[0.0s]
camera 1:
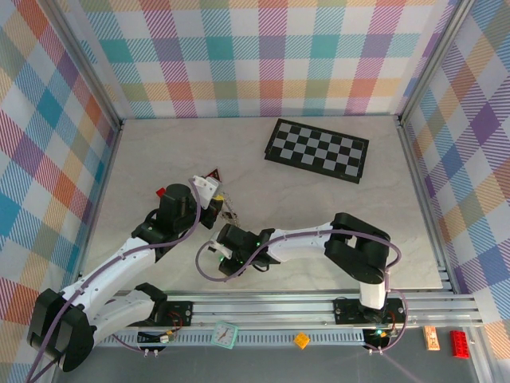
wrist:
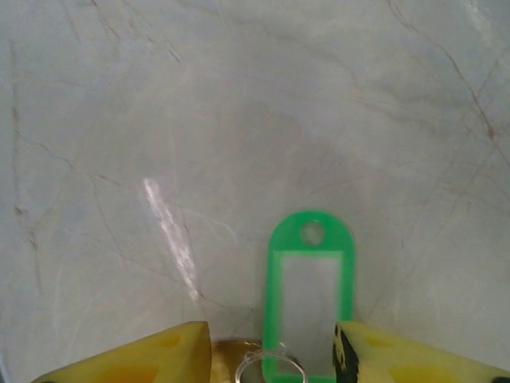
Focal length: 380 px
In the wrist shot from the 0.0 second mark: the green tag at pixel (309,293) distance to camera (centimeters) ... 9.8
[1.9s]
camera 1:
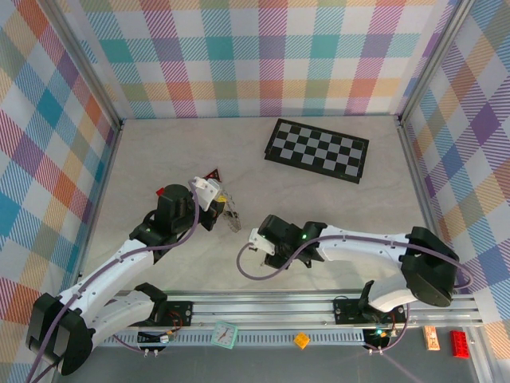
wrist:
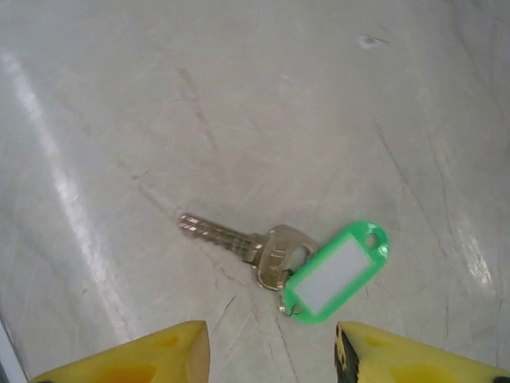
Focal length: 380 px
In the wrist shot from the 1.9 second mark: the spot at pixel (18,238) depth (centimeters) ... 13.9
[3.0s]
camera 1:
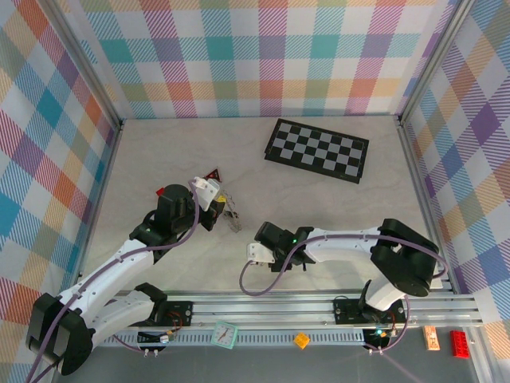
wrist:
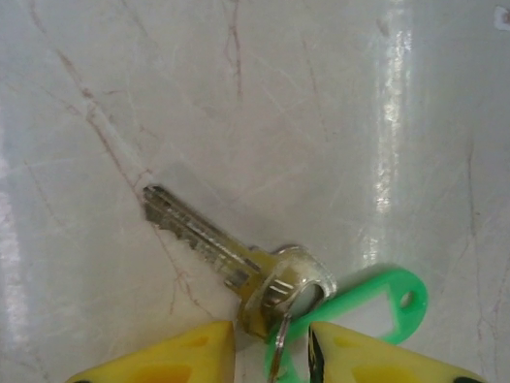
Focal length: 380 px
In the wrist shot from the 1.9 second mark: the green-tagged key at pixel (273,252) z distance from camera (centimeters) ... 14.4
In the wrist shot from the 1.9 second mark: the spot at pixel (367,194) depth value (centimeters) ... 14.8
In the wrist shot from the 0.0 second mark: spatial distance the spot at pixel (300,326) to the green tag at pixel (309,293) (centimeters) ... 0.9
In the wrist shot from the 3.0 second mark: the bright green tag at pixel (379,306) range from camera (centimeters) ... 10.1
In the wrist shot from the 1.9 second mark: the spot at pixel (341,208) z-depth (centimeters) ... 14.7
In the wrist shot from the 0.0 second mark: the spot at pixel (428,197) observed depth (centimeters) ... 9.4
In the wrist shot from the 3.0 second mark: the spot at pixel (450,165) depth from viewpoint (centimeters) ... 9.9
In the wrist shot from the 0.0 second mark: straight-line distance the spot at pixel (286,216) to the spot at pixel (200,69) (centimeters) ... 4.8
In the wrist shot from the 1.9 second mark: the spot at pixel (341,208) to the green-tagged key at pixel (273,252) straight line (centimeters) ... 3.1
